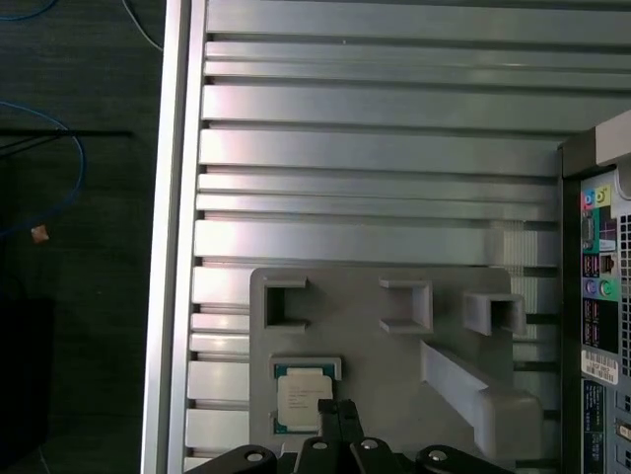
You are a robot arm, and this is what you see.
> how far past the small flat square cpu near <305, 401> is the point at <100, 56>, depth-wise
92.6 cm.
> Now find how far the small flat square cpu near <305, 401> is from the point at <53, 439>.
125.5 cm.
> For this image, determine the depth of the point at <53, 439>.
116.4 cm.
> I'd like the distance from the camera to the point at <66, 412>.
116.4 cm.
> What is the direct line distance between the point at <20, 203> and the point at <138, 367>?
63.4 cm.
